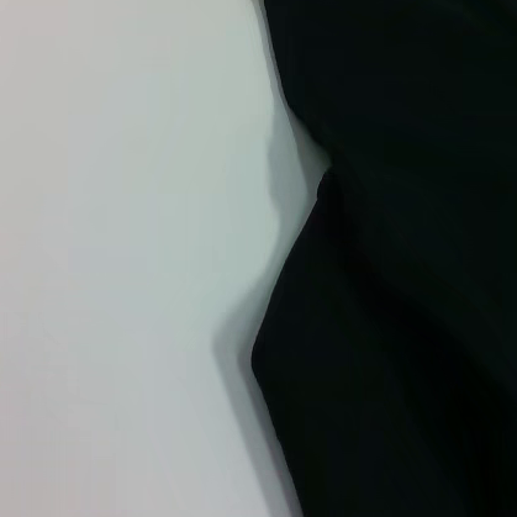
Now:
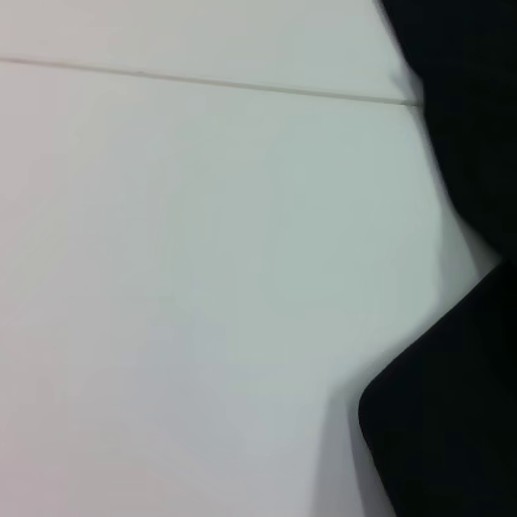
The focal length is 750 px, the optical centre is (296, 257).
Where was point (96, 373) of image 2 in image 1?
out of view
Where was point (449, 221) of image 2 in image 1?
[281, 114]
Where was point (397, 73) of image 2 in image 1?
out of view
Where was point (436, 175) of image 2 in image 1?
[272, 66]
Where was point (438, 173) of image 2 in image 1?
[275, 64]
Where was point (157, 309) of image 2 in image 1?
out of view
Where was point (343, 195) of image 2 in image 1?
[170, 77]
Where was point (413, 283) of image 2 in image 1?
[238, 171]
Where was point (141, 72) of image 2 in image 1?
out of view
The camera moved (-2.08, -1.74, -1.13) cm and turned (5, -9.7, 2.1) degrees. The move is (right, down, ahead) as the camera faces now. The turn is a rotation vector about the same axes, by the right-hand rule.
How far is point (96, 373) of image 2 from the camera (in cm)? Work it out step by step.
Same point in image 1: out of view, so can't triangulate
Depth ≈ 23.8 cm
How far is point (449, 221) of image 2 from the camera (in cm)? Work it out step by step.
Same point in image 1: (281, 114)
Lens distortion: small
Corrected for the turn = (281, 114) rotated by (-5, 9.7, -2.1) degrees = (404, 178)
Parallax in x = 404 − 449 = -45 px
Pixels from centre = 404 − 296 = 108 px
Depth = (focal length × move right − pixels from centre × move ahead) / parallax = (750 × (-2.08) − 108 × (-1.13)) / (-45) = (-1560 − (-122.04)) / (-45) = -1437.96 / (-45) = 32.0 cm
